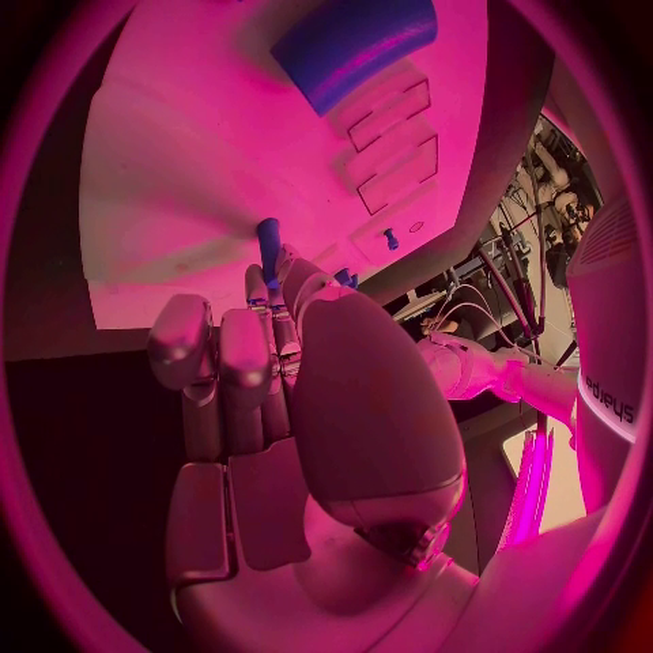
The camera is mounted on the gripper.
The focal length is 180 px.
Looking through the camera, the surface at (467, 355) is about three hundred four millimetres away.
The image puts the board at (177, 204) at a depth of eighty-three millimetres.
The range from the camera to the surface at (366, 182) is one hundred thirteen millimetres.
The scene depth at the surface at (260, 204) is one hundred sixteen millimetres.
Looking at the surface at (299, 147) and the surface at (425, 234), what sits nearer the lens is the surface at (299, 147).
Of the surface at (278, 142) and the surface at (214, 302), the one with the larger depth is the surface at (214, 302).
